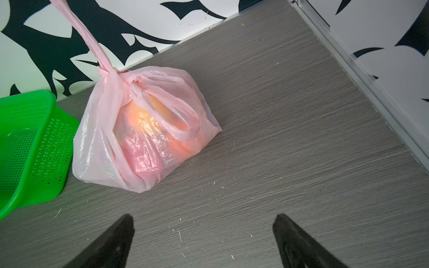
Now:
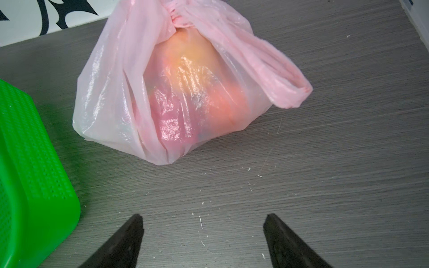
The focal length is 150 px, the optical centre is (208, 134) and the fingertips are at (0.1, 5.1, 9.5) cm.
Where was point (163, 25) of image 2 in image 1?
[124, 95]
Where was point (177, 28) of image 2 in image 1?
[133, 95]
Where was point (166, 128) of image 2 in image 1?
[137, 163]
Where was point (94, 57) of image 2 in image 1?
[83, 122]
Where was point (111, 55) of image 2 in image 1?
[95, 118]
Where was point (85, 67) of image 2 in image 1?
[78, 130]
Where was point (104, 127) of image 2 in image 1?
[94, 170]
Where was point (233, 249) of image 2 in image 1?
[207, 255]
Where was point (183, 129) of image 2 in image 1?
[149, 161]
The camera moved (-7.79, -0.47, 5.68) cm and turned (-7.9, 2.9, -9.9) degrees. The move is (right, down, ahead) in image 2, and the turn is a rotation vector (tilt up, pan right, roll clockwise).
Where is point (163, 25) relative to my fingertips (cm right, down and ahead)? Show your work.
Match in image 1: (124, 95)
Lens distortion: small
With the camera's turn undone = (124, 95) rotated by (7.9, -2.9, 9.9) degrees = (119, 54)
Parallax in x = 119 - 163 = -44 px
Pixels from centre = 119 - 208 = -89 px
Depth = (focal length * move right - pixels from centre * move ahead) / parallax = (150 * (-7.79) - (-89) * 5.68) / (-44) = (-1168.5 - (-505.52)) / (-44) = -662.98 / (-44) = 15.1 cm
Right of the camera ~ -4.5 cm
Down from the camera ~ -10.3 cm
Offset = (right, down, depth) - fingertips = (-4.5, -10.3, 15.1) - (0.1, 5.1, 9.5) = (-4.6, -15.4, 5.6) cm
Between the fingers? no
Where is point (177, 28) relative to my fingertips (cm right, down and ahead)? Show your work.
Match in image 1: (133, 95)
Lens distortion: small
With the camera's turn undone = (133, 95) rotated by (7.9, -2.9, 9.9) degrees = (129, 56)
Parallax in x = 129 - 177 = -48 px
Pixels from centre = 129 - 208 = -79 px
Depth = (focal length * move right - pixels from centre * move ahead) / parallax = (150 * (-7.79) - (-79) * 5.68) / (-48) = (-1168.5 - (-448.72)) / (-48) = -719.78 / (-48) = 15.0 cm
Right of the camera ~ -3.1 cm
Down from the camera ~ -10.0 cm
Offset = (right, down, depth) - fingertips = (-3.1, -10.0, 15.0) - (0.1, 5.1, 9.5) = (-3.2, -15.1, 5.5) cm
Between the fingers? no
